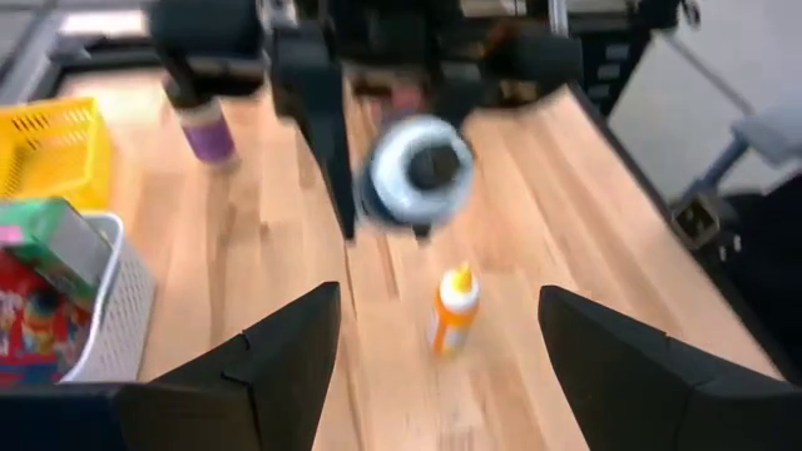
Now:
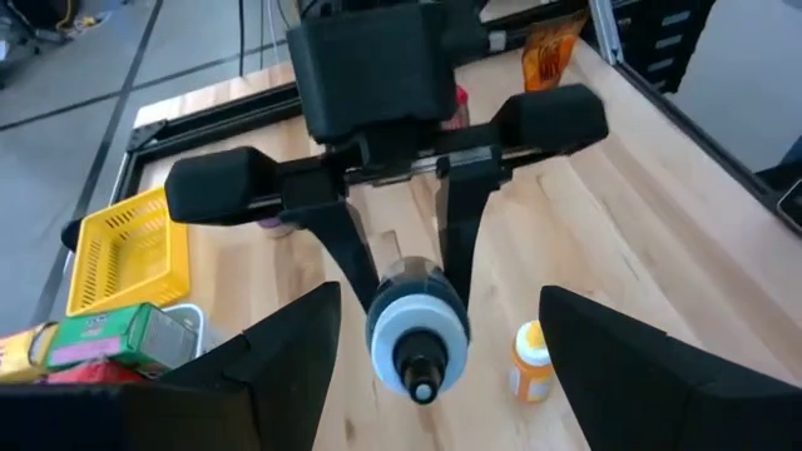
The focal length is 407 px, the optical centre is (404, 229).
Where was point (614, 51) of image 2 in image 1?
hidden
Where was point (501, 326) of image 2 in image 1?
[427, 281]
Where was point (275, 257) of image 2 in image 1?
[208, 193]
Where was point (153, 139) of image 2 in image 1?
[85, 52]
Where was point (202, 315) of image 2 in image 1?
[123, 226]
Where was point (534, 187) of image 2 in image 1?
[476, 173]
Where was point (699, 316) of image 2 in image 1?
[599, 299]
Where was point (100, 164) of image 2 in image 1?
[0, 82]
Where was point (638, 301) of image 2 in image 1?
[551, 280]
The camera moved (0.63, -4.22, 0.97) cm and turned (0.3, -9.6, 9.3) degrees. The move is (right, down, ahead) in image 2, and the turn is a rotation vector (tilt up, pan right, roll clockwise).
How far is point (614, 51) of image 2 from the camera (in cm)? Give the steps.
Same point in image 1: hidden, so can't triangulate
Estimated depth ≈ 57.8 cm
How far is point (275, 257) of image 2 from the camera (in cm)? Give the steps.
Same point in image 1: (208, 193)
Lens distortion: small
Without the rotation = (208, 193) rotated by (-0.3, 9.6, -9.3) degrees = (283, 222)
Disparity in y = 222 − 257 = -35 px
Pixels from centre = 222 − 229 = -7 px
Depth = (focal length × move down − pixels from centre × move ahead) ÷ disparity = (407 × (-4.22) − (-7) × 0.97) ÷ (-35) = (-1717.54 − (-6.79)) ÷ (-35) = -1710.75 ÷ (-35) = 48.9 cm
